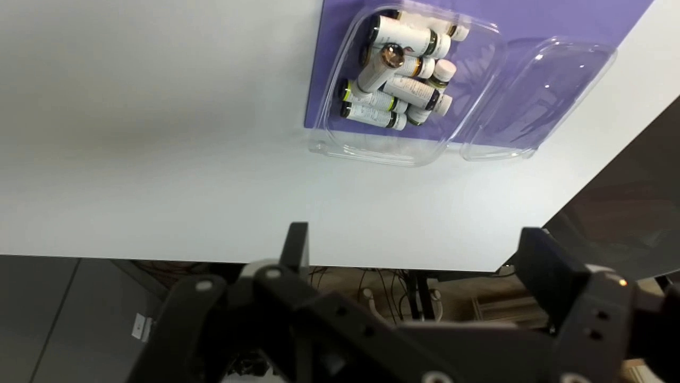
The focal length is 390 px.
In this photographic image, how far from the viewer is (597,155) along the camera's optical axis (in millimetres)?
575

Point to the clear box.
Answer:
[393, 155]

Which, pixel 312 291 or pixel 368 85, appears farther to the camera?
pixel 368 85

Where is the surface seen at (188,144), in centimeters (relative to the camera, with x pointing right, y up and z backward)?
(-19.5, 6.2, -49.8)

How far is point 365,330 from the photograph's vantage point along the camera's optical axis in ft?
0.280

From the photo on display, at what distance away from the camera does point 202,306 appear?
3.88 inches

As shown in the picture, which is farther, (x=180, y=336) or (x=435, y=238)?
(x=435, y=238)

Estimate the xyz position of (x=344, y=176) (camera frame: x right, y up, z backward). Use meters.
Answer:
(0.005, 0.025, -0.567)

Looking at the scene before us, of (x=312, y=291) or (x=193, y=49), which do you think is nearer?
(x=312, y=291)

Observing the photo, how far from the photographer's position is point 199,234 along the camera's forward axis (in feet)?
2.161

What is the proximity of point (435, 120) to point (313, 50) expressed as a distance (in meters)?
0.175

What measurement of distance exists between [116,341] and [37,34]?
204.2 cm

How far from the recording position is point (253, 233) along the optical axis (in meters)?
0.671

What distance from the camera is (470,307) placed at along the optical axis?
2863 mm

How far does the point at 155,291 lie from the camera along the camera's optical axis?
7.757ft

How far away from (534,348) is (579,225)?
4.208 ft

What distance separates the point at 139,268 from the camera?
2.297 metres

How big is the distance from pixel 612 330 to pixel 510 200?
23.80 inches
